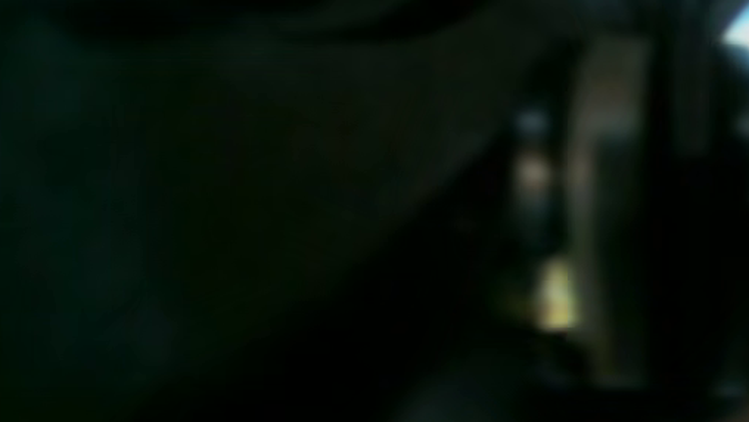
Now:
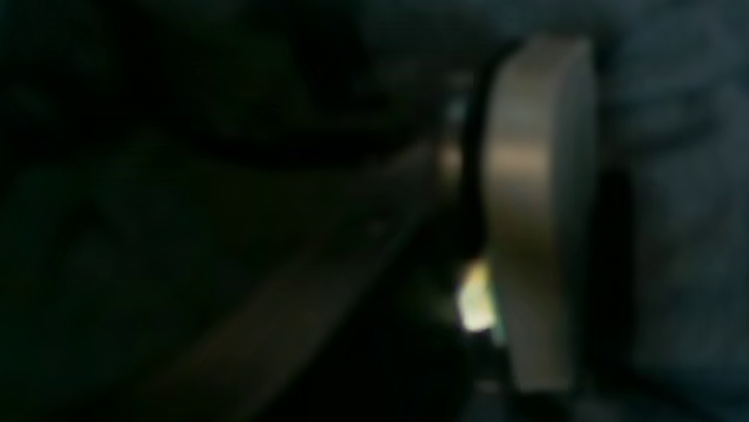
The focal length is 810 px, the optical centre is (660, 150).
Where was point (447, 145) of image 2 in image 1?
on the gripper
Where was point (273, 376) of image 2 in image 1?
on the gripper
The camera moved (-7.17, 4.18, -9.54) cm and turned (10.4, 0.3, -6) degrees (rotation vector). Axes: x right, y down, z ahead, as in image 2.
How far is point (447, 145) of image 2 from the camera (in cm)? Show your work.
Match in image 1: it moves with the camera, so can't triangulate
Depth by eye ≈ 9.1 cm
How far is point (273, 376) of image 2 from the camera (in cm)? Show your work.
Match in image 1: it moves with the camera, so can't triangulate
Depth by eye ≈ 6.1 cm
